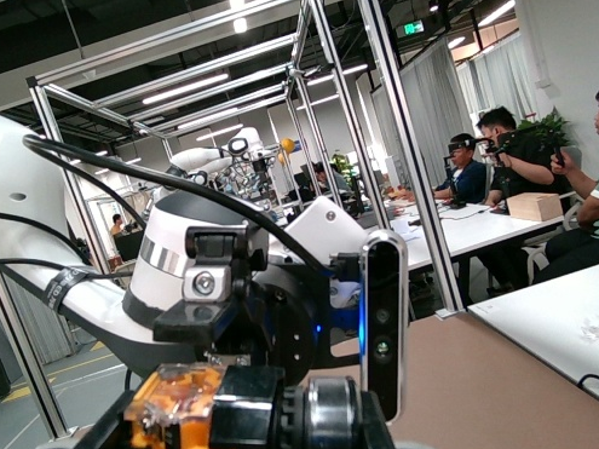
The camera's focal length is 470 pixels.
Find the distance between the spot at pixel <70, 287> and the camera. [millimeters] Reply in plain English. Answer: It's about 323 millimetres away.
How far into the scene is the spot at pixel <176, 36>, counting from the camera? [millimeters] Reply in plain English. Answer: The depth is 1760 millimetres.
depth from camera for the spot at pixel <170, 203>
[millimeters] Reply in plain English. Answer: It's 278 millimetres away.
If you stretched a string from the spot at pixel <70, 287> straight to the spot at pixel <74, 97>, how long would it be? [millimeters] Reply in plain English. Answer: Around 2002 millimetres.
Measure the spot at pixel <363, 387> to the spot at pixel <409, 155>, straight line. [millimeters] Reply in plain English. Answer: ~1114 millimetres
